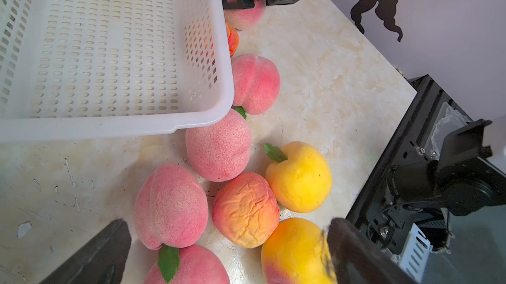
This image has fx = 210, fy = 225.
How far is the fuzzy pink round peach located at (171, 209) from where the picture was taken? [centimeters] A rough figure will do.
About 19 cm.
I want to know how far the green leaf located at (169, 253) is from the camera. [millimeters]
Estimated at 190 mm.
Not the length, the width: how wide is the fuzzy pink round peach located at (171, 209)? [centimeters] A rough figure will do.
Just about 7 cm.
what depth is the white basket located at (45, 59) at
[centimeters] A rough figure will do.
The white basket located at (45, 59) sits about 27 cm away.
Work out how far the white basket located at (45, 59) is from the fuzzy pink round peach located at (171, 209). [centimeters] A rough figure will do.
Looks like 25 cm.
